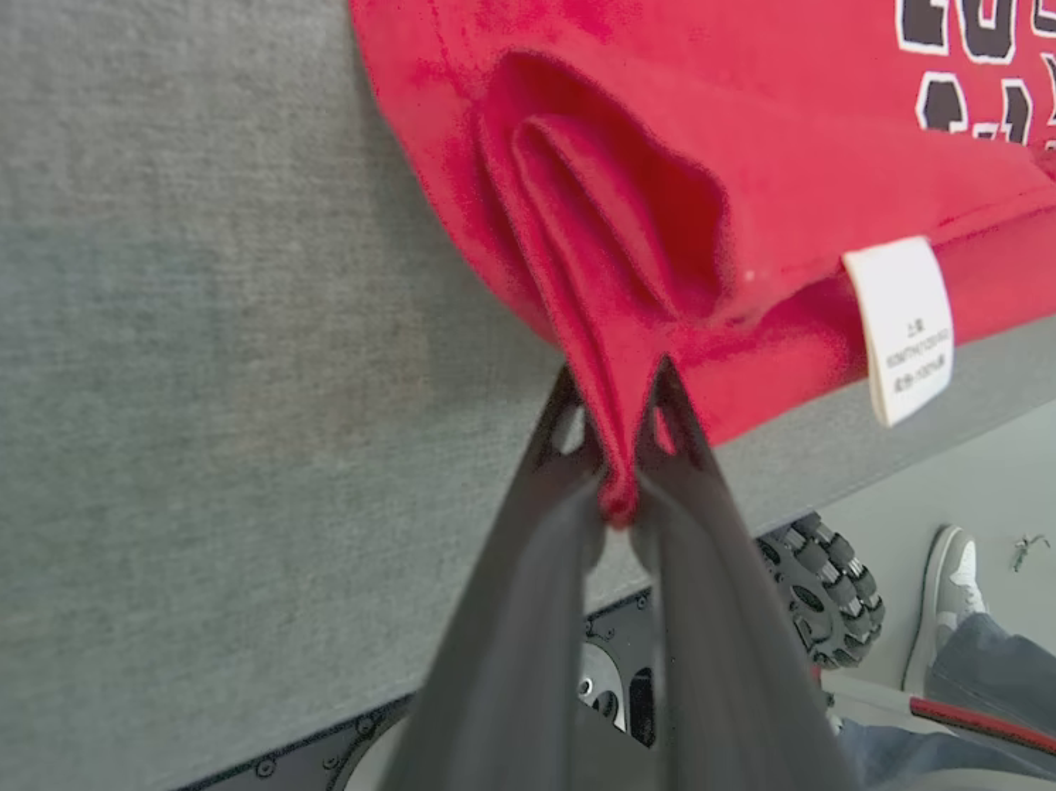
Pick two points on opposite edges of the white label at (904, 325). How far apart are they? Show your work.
Real span ≈ 3.0 cm
Edge pixels: (888, 243), (921, 407)
Span in pixels = √((921 − 888)² + (407 − 243)²) = 167 px
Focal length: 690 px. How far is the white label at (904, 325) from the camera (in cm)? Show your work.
Distance = focal length × real span ÷ span in pixels = 690 × 3.0 ÷ 167 = 12.4 cm
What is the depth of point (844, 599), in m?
0.52
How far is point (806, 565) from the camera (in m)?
0.52
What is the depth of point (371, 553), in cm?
12.2
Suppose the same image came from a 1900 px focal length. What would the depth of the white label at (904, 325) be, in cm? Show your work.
Distance = focal length × real span ÷ span in pixels = 1900 × 3.0 ÷ 167 = 34.1 cm
